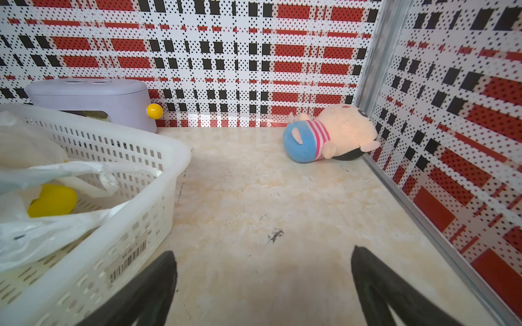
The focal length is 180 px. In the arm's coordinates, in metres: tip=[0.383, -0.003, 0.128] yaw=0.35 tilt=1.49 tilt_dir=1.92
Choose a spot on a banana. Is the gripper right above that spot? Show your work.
Banana: at (54, 200)
Spot straight below the gripper: below the picture
Error right in the picture ≈ -0.224 m
Error up in the picture ≈ 0.090 m
Picture right, in the arm's axes = (cos(yaw), sin(yaw)) = (cos(0.35), sin(0.35)) = (0.939, 0.343)
Picture up, in the arm's axes = (-sin(yaw), cos(yaw)) = (-0.343, 0.939)
Move = error right × picture right + error up × picture up = -0.224 × (0.939, 0.343) + 0.090 × (-0.343, 0.939) = (-0.241, 0.008) m
Goal = tip + move = (0.383, -0.003) + (-0.241, 0.008) = (0.142, 0.005) m
Distance to move = √((-0.241)² + 0.008²) = 0.241 m
Lined up (within 0.02 m)? 0.241 ≥ 0.02, so no
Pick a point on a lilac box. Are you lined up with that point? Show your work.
Lilac box: at (93, 98)
Spot straight below the gripper: below the picture
Error right in the picture ≈ -0.317 m
Error up in the picture ≈ 0.286 m
Picture right, in the arm's axes = (cos(yaw), sin(yaw)) = (cos(0.35), sin(0.35)) = (0.939, 0.343)
Picture up, in the arm's axes = (-sin(yaw), cos(yaw)) = (-0.343, 0.939)
Move = error right × picture right + error up × picture up = -0.317 × (0.939, 0.343) + 0.286 × (-0.343, 0.939) = (-0.396, 0.160) m
Goal = tip + move = (0.383, -0.003) + (-0.396, 0.160) = (-0.013, 0.157) m
Distance to move = √((-0.396)² + 0.160²) = 0.427 m
Lined up (within 0.02 m)? 0.427 ≥ 0.02, so no
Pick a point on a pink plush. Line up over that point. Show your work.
Pink plush: at (330, 133)
Spot straight below the gripper: below the picture
Error right in the picture ≈ 0.123 m
Error up in the picture ≈ 0.255 m
Picture right, in the arm's axes = (cos(yaw), sin(yaw)) = (cos(0.35), sin(0.35)) = (0.939, 0.343)
Picture up, in the arm's axes = (-sin(yaw), cos(yaw)) = (-0.343, 0.939)
Move = error right × picture right + error up × picture up = 0.123 × (0.939, 0.343) + 0.255 × (-0.343, 0.939) = (0.028, 0.282) m
Goal = tip + move = (0.383, -0.003) + (0.028, 0.282) = (0.411, 0.279) m
Distance to move = √(0.028² + 0.282²) = 0.283 m
Lined up to begin with (within 0.02 m)? 0.283 ≥ 0.02, so no
